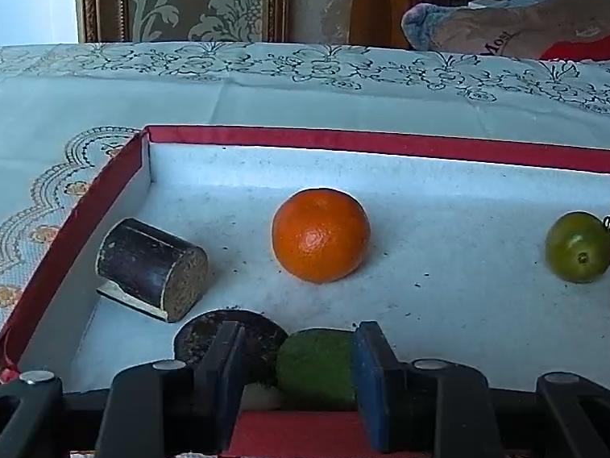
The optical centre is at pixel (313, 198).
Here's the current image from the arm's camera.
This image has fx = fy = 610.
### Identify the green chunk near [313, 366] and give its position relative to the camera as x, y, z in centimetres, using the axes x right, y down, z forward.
(0.5, 5.4, 18.2)

